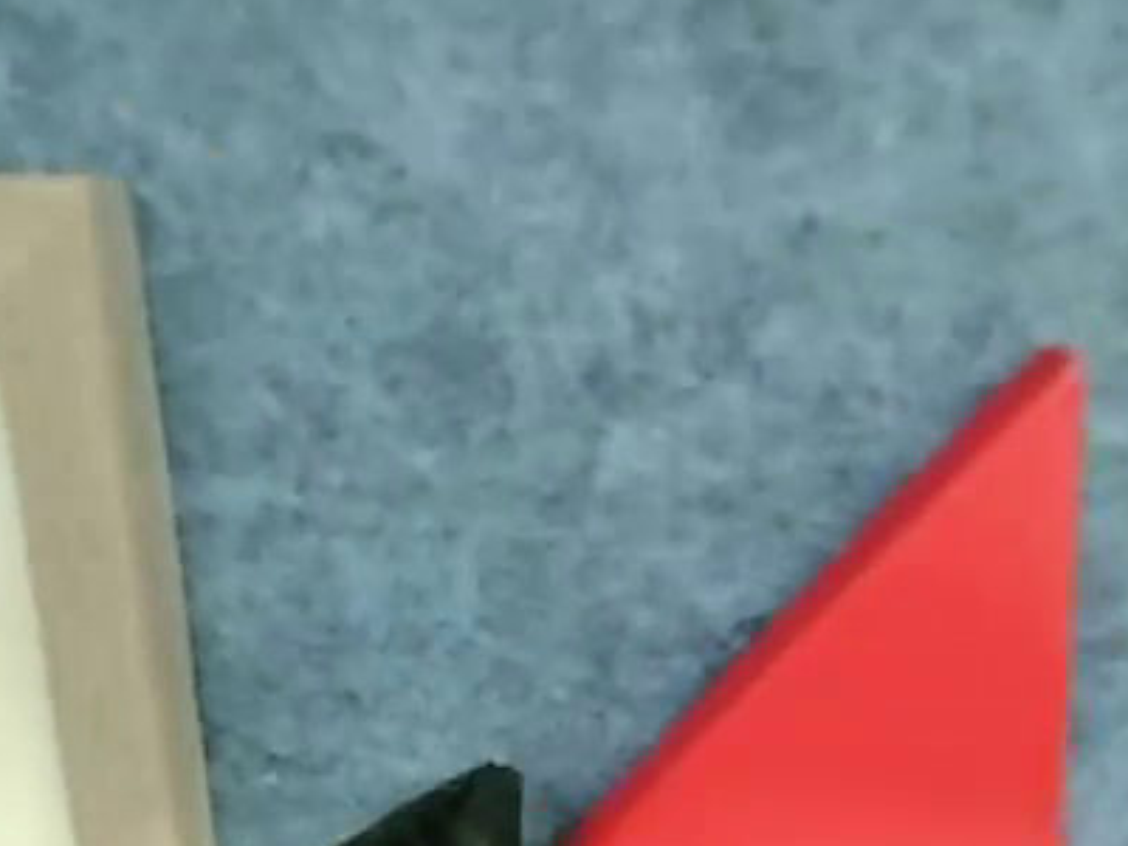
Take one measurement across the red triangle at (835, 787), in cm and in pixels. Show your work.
Real span ≈ 4.0 cm
Opposite edges: (620, 779), (1063, 796)
Span in the image = √((1063 − 620)² + (796 − 779)²) = 443 px
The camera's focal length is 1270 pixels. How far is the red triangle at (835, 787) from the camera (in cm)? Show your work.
Depth = focal length × real span ÷ span in the image = 1270 × 4.0 ÷ 443 = 11.5 cm
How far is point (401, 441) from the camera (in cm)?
11.4
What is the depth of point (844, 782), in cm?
11.4
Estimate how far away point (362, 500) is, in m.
0.116
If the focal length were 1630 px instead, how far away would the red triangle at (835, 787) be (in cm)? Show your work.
Depth = focal length × real span ÷ span in the image = 1630 × 4.0 ÷ 443 = 14.7 cm
